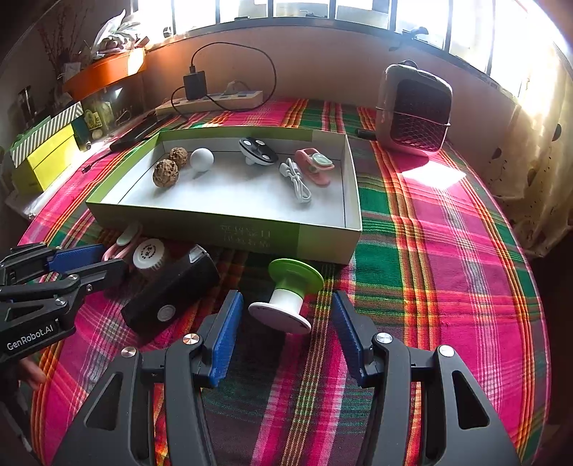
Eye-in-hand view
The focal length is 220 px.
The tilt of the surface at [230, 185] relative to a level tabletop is 1°.
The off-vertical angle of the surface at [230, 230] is 1°.
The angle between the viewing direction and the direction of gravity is 42°.
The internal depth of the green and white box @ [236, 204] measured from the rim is 1.4in.
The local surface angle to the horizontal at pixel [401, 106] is 82°.
